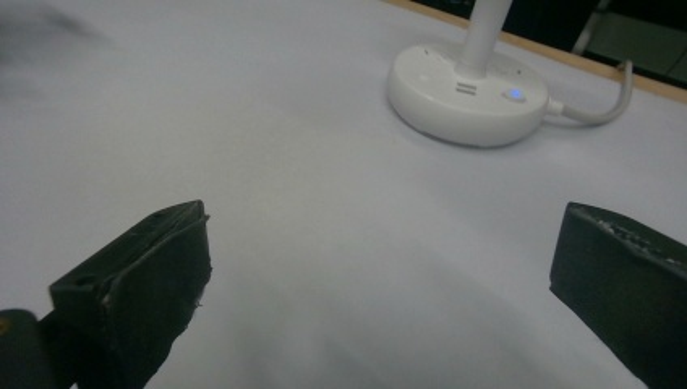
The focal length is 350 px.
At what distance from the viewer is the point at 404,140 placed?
0.807 ft

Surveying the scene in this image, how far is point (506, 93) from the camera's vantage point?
241mm

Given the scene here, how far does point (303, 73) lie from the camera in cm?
30.3

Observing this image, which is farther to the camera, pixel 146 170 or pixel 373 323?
pixel 146 170

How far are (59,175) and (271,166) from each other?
117 mm

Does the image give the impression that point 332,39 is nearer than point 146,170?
No

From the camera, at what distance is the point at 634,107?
1.012 feet

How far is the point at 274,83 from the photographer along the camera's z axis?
28.7cm

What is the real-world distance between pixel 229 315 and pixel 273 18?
34.2cm

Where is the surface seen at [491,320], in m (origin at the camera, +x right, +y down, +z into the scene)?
(0.066, 0.056, 0.156)

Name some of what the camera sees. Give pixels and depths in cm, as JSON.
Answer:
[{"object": "small blue light", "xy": [512, 94], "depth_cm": 23.8}]

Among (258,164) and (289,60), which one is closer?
(258,164)

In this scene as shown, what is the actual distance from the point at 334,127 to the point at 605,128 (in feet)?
0.713

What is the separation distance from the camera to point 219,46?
0.328 meters

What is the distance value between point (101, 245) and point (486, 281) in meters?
0.186

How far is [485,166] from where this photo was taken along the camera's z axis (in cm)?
23.3

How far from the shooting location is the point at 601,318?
0.074 m

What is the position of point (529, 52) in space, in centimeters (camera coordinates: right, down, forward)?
(20.3, -15.4, 38.1)
